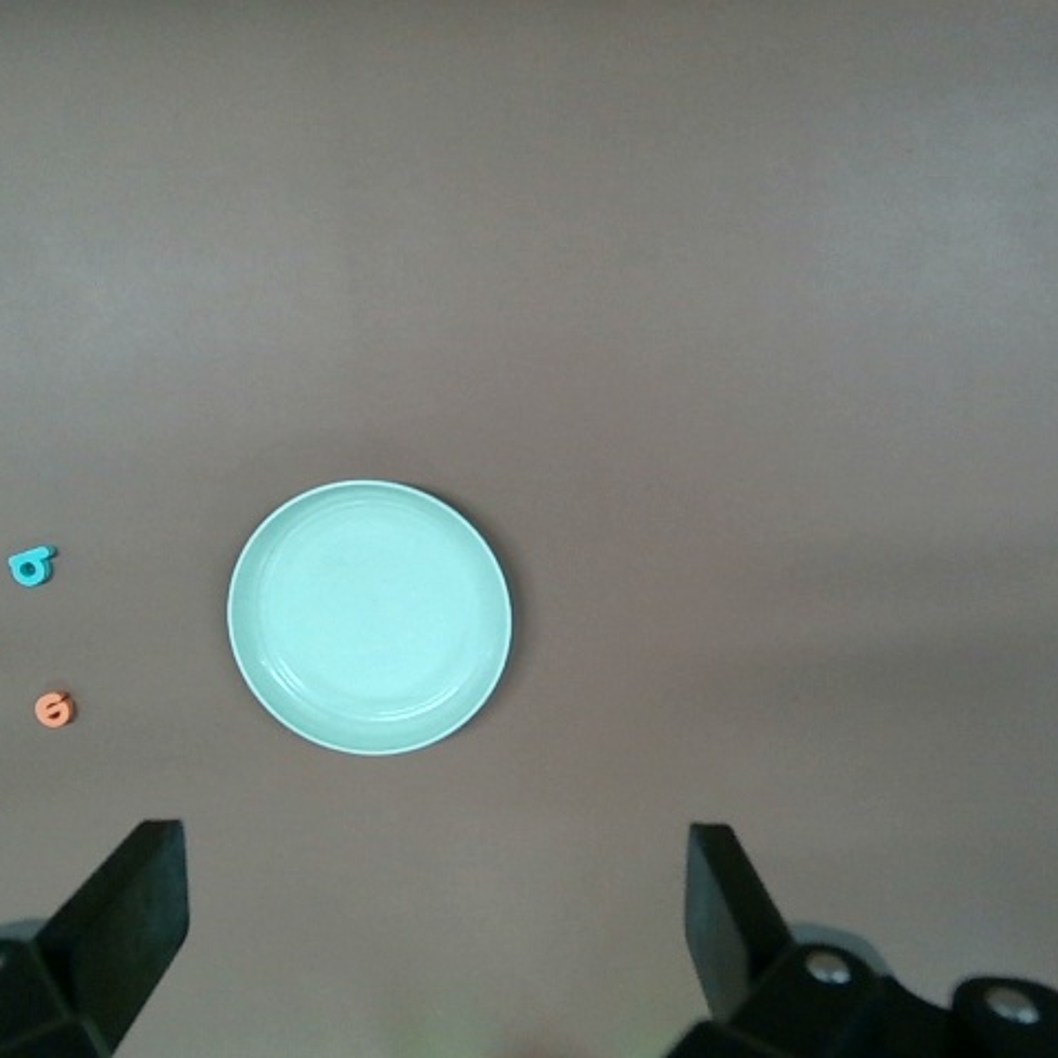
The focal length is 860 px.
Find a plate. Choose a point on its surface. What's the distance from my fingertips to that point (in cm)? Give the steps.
Where the fingertips would meet: pixel (445, 843), depth ≈ 16.4 cm
Plate: pixel (366, 600), depth ≈ 61.1 cm
Ahead = object depth - fingertip depth = 61.1 - 16.4 = 44.7 cm
Right of the fingertips ≈ -8.5 cm
Down from the fingertips ≈ -1.1 cm
Distance = sqrt(ahead^2 + right^2 + down^2) = sqrt(44.7^2 + (-8.5)^2 + (-1.1)^2) = 45.5 cm
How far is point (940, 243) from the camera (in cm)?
55.9
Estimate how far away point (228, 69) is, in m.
0.557
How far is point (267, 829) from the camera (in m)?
0.652
